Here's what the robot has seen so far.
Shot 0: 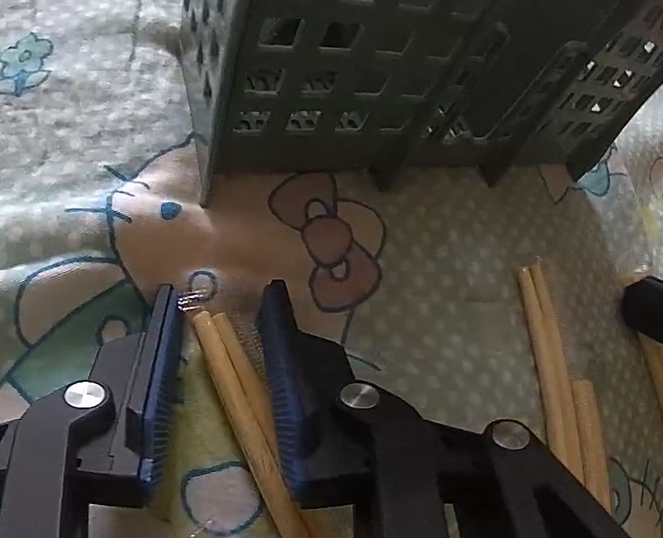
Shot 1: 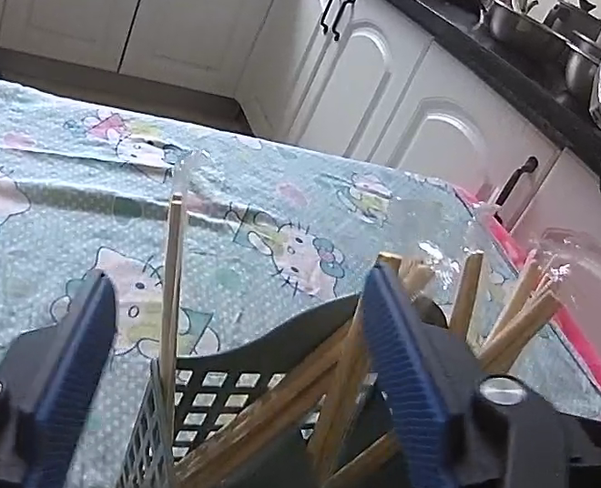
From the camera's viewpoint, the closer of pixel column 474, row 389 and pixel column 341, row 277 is pixel column 474, row 389.
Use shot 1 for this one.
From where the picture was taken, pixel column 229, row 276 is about 434 mm away.
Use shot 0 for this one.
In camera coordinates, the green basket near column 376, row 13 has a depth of 94 mm.
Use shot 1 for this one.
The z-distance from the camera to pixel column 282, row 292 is 447 mm.
